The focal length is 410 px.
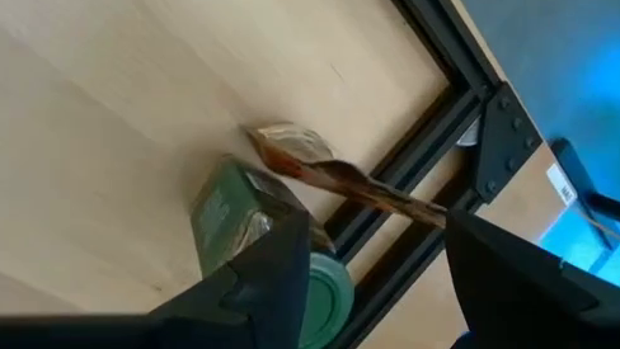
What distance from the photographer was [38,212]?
211 millimetres

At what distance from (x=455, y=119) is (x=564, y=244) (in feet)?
6.531

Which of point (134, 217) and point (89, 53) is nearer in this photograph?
point (89, 53)

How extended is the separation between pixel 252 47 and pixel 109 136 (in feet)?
0.279

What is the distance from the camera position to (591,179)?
1.764 meters

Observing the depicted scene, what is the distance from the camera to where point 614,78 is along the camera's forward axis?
1623 mm

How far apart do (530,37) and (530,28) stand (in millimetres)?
30

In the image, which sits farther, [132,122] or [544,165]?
[544,165]

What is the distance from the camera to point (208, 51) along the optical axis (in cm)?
21.5

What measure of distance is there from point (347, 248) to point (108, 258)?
13.6cm

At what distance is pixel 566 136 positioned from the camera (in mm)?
1623

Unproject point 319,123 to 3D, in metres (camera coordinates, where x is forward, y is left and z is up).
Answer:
(0.248, -0.006, 0.031)

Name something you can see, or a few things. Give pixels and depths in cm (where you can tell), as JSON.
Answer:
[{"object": "green-lidded jar", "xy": [252, 234]}, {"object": "crinkled brown-orange packet", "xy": [315, 161], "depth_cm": 20.0}]

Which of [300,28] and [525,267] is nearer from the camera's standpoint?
[525,267]

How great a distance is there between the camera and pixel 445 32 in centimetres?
24.1

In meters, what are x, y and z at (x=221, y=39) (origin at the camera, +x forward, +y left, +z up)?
(0.215, 0.045, 0.070)

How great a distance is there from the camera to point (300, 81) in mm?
236

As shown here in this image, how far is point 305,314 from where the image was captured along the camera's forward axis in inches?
5.99
